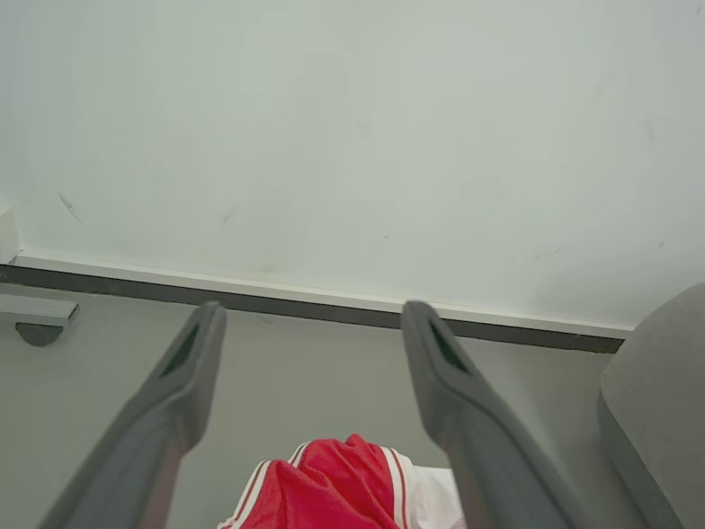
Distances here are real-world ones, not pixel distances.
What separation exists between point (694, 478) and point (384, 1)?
69.0cm

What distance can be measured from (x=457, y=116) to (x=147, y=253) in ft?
1.881

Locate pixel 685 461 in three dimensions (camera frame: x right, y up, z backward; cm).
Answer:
(39.0, -23.1, -53.4)

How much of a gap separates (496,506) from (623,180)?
828 millimetres

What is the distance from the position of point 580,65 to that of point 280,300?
60.4 centimetres

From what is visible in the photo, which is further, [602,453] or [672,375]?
[602,453]

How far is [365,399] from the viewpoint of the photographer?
72.0 centimetres

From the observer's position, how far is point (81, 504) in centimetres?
5.5

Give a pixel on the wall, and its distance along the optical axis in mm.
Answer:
(356,117), 669 mm

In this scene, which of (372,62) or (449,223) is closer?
(372,62)

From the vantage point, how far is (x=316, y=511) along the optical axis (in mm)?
385

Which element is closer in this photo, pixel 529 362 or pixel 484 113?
pixel 484 113

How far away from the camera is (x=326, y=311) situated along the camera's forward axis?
856 mm

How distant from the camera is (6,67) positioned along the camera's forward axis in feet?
1.915

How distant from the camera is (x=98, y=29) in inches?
22.52

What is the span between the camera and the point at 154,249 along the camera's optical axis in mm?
765

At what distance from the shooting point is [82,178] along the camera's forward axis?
682 millimetres

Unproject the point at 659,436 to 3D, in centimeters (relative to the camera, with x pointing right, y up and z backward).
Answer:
(38.4, -21.7, -57.3)
